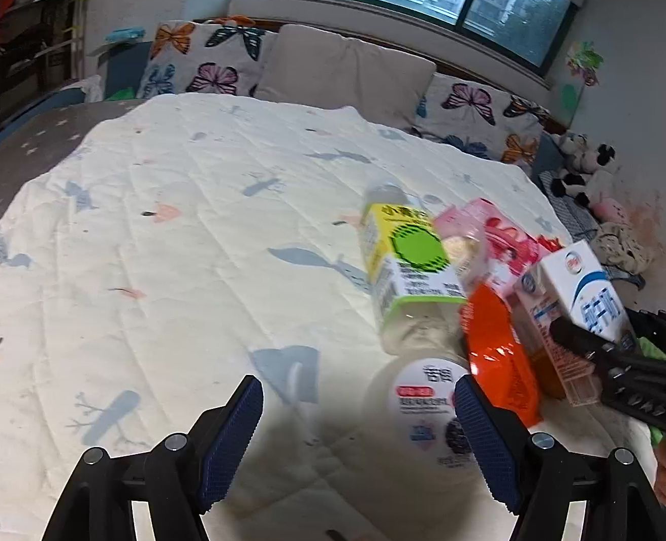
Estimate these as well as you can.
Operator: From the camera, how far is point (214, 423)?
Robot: I'd say 7.9 centimeters.
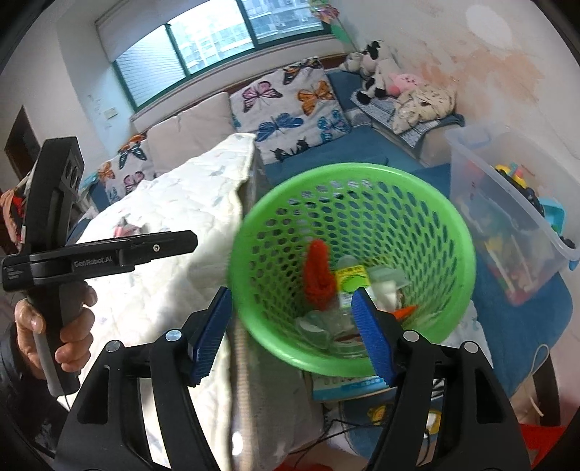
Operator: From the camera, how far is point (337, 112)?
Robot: I'd say 107.1 centimeters.
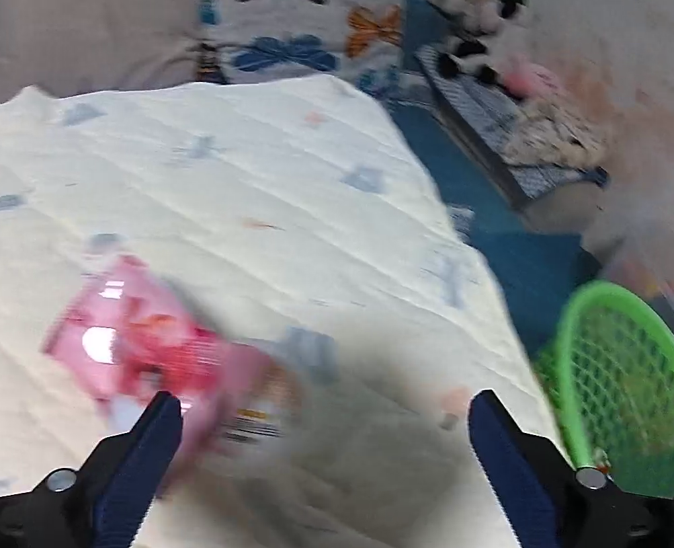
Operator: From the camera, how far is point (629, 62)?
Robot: I'd say 76.6 centimeters.
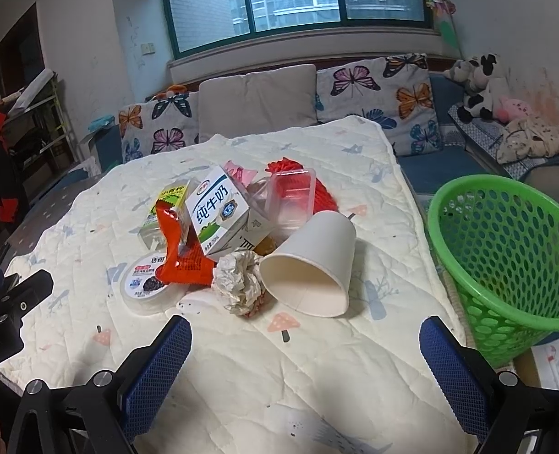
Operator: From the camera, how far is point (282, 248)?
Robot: I'd say 22.3 centimeters.
